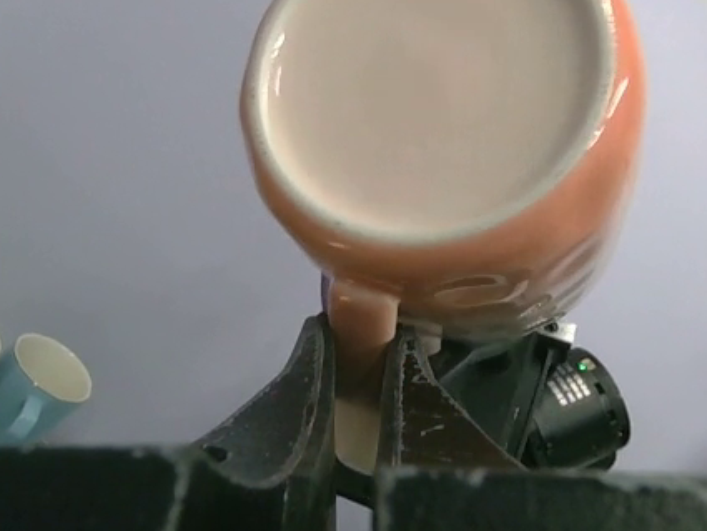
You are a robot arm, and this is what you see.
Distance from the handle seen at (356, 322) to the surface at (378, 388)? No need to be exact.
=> Roughly 0.02 m.
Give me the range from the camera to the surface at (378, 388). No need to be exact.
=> Roughly 0.10 m.
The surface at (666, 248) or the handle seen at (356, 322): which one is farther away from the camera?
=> The surface at (666, 248).
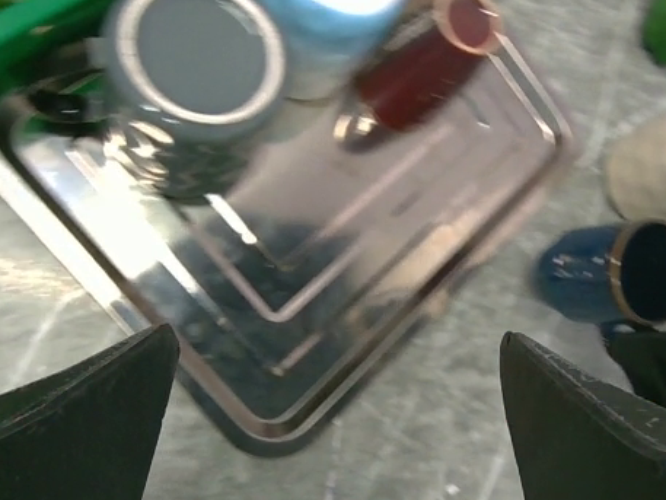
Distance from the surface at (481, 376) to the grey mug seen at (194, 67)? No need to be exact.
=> Roughly 0.27 m.
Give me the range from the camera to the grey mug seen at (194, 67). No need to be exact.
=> Roughly 0.26 m.
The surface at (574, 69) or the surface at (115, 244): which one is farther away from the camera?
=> The surface at (574, 69).
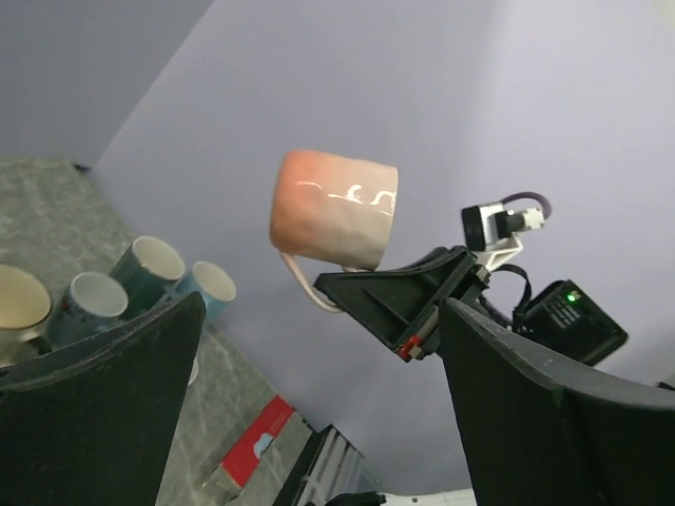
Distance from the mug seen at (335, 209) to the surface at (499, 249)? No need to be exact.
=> Roughly 0.15 m.
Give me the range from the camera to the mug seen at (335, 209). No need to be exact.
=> Roughly 0.30 m.
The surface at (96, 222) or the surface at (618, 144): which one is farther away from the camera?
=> The surface at (96, 222).
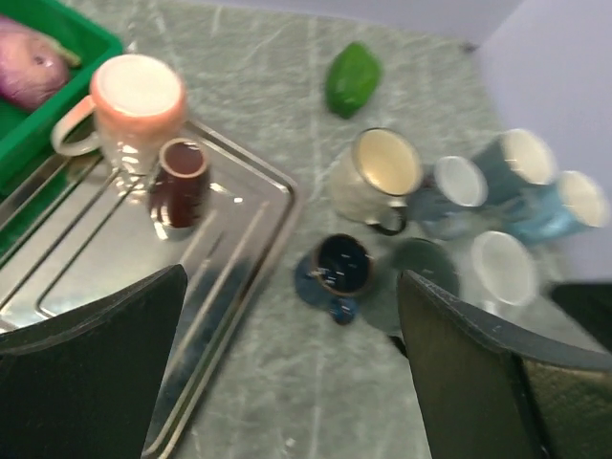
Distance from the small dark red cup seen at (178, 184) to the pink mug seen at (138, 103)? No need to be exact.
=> Roughly 0.08 m.
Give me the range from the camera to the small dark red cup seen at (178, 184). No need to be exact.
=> Roughly 0.33 m.
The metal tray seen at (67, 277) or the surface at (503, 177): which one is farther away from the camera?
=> The surface at (503, 177).
